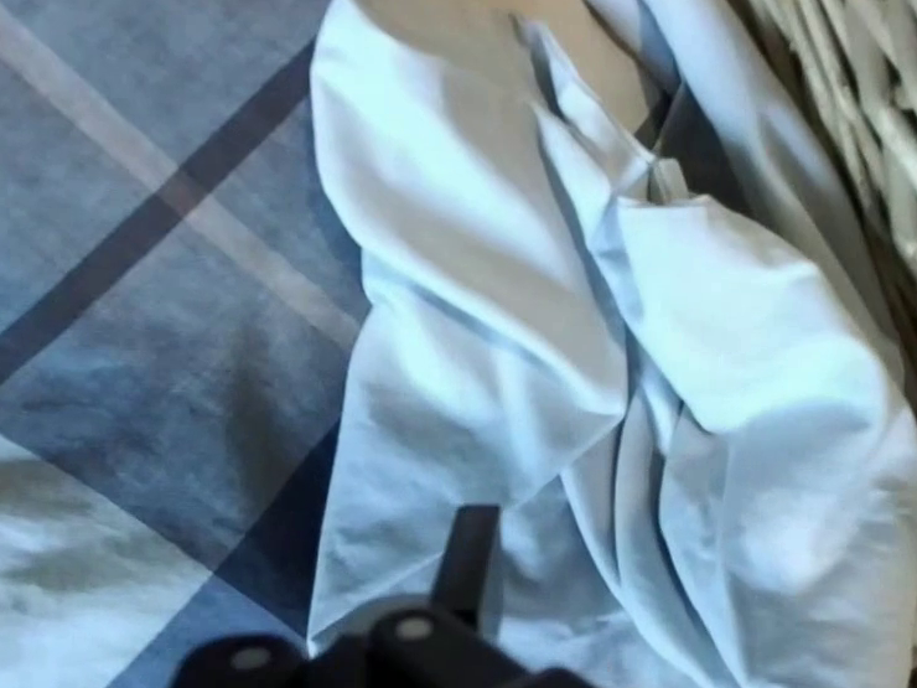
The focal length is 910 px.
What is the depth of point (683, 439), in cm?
28.1
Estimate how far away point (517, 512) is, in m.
0.282
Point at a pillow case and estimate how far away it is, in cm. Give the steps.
Location: (761, 492)
Edge pixels: (349, 369), (899, 372)
Apparent size = sqrt((899 - 349)**2 + (372 - 369)**2) = 550 px
Actual size ~ 15.7 cm
Depth = focal length * actual size / apparent size = 910 * 15.7 / 550 = 26.0 cm
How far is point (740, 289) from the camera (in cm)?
24.4
